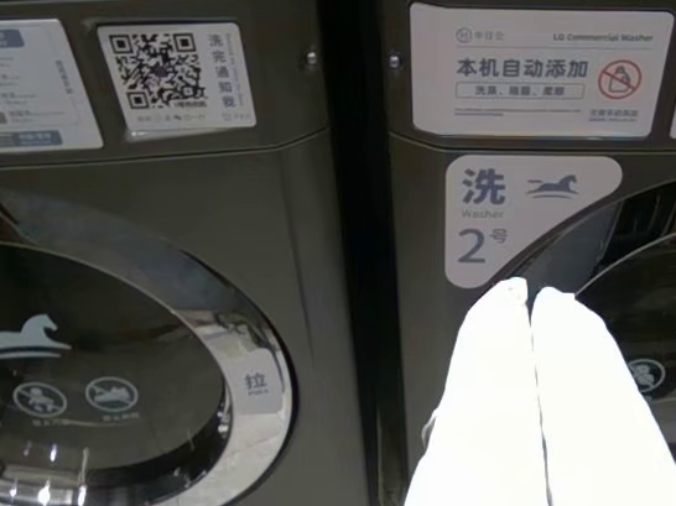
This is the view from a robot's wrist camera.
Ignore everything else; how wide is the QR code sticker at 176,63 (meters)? 0.096 m
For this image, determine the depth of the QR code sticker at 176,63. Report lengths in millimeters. 605 mm
